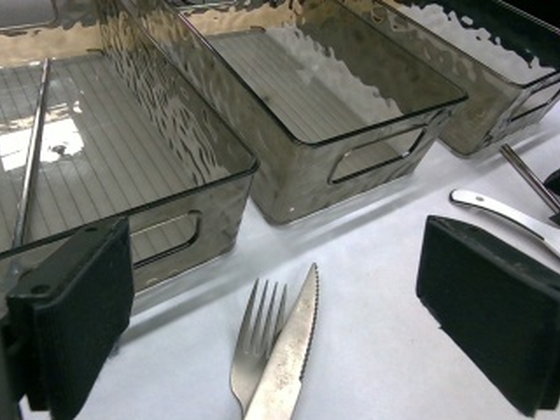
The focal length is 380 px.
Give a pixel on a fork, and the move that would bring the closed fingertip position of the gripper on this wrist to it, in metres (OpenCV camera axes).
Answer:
[256, 343], offset (-0.013, 0.066, 0.095)

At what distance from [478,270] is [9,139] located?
302 millimetres

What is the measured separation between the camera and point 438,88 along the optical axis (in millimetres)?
294

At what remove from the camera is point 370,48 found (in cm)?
33.2

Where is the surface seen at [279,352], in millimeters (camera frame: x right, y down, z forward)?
(-1, 75, 200)

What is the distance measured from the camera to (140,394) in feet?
0.59

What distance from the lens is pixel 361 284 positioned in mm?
250

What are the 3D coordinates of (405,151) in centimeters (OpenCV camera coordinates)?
(9.3, -4.4, 29.2)

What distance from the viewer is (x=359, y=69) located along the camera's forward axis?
349 mm

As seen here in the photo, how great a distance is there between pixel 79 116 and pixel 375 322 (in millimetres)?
264

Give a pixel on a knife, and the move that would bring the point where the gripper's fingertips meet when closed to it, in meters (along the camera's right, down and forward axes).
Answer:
(291, 350), offset (0.006, 0.067, 0.087)

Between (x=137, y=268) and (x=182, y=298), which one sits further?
(x=182, y=298)

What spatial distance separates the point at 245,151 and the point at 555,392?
0.503 feet

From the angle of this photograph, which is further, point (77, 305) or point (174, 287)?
point (174, 287)

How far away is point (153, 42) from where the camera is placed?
245 mm

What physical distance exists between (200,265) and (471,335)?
0.567 feet

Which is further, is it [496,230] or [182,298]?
[496,230]

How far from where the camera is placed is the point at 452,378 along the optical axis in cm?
22.3

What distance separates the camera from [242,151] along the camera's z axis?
0.20m
